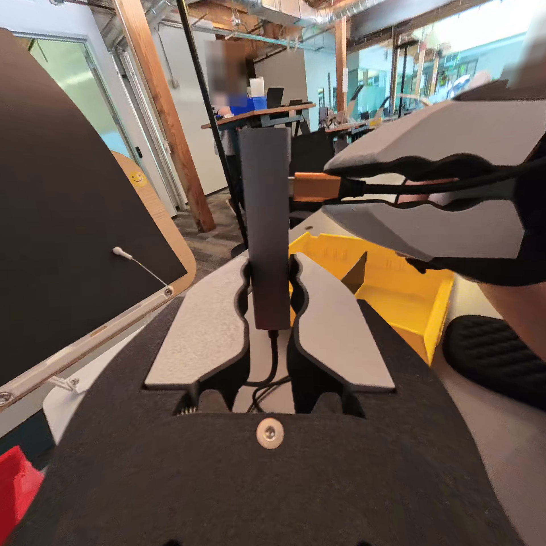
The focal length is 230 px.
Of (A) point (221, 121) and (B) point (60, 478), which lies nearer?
(B) point (60, 478)

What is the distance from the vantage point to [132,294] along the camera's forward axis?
32.6 cm

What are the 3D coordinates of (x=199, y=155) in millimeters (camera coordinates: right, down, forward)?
(-1564, -2493, 4856)

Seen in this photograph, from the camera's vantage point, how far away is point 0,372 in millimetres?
238

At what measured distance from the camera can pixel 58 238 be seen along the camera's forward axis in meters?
0.284

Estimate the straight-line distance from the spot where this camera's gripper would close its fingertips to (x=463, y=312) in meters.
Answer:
0.423

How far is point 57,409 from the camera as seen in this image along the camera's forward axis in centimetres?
36.5

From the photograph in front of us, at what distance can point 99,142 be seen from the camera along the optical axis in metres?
0.329

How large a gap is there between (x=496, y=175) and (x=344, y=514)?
13.4 centimetres

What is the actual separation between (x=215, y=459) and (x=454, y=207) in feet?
0.432

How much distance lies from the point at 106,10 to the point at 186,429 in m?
4.948

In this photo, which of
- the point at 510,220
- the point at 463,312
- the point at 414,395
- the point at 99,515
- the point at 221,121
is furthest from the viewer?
the point at 221,121

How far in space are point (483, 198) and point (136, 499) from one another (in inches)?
5.97

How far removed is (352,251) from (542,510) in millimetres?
389

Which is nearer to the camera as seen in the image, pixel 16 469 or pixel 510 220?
pixel 510 220

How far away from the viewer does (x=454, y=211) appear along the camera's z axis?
0.101 meters

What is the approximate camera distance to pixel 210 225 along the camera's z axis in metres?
3.171

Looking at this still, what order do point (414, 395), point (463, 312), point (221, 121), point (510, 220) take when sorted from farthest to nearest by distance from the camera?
point (221, 121) > point (463, 312) > point (510, 220) > point (414, 395)

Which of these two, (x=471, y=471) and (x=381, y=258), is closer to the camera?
(x=471, y=471)

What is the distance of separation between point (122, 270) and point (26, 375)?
147mm

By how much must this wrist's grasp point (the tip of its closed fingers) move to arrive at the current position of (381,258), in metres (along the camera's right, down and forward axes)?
(0.217, -0.019, 0.312)

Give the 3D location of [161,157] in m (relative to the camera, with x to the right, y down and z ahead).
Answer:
(-2.036, -2.103, 4.188)

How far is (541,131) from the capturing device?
0.313 ft

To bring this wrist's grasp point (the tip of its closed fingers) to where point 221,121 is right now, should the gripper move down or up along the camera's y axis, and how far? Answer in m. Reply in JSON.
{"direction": "up", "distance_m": 1.446}

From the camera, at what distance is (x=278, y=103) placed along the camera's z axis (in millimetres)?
2588

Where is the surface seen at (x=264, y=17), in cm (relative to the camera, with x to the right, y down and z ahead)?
(-13.6, -429.0, 385.0)

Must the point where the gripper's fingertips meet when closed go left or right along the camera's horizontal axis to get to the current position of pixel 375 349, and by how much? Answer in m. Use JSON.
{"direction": "right", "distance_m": 0.034}
